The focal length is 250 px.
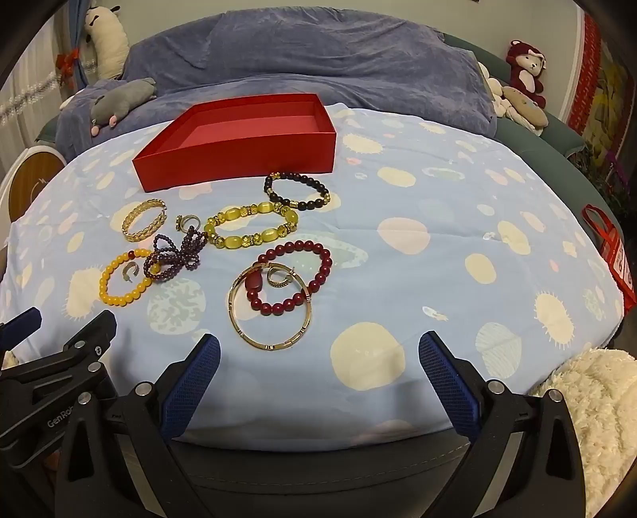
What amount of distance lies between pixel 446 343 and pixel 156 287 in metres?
0.219

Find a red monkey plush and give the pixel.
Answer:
[526, 68]

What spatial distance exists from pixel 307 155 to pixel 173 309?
7.84 inches

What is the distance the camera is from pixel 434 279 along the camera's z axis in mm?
180

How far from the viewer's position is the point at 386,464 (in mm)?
102

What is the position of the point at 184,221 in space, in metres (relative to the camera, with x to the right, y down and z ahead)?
(-0.131, -0.045, 0.210)

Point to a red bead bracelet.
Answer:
(295, 279)

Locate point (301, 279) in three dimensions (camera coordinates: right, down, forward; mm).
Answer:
(-13, 8, 177)

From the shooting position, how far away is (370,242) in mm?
201

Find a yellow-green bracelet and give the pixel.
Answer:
(251, 223)

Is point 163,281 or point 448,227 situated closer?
point 163,281

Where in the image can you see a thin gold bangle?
(271, 305)

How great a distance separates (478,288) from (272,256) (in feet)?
0.563

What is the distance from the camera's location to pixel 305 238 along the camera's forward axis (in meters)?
0.202

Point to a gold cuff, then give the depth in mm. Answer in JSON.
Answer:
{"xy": [143, 219], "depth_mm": 214}

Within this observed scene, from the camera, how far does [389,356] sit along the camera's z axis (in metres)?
0.141

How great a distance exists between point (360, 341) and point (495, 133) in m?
1.329

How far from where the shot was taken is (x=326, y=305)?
164 millimetres

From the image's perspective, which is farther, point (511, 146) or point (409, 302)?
point (511, 146)

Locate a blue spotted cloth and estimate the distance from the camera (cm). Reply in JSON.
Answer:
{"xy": [438, 239], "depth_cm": 20.9}

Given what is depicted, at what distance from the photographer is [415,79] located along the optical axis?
932mm

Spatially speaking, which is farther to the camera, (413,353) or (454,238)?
(454,238)

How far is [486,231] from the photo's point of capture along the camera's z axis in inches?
8.76
